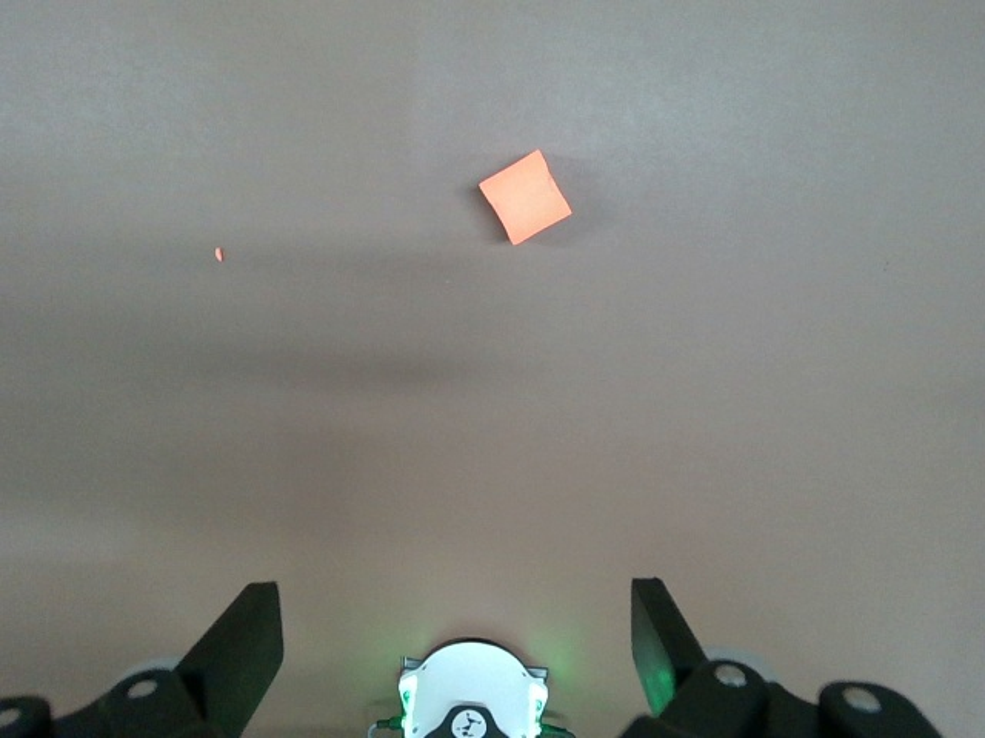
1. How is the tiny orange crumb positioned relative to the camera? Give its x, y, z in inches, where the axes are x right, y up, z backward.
(-11.1, 4.7, -23.5)
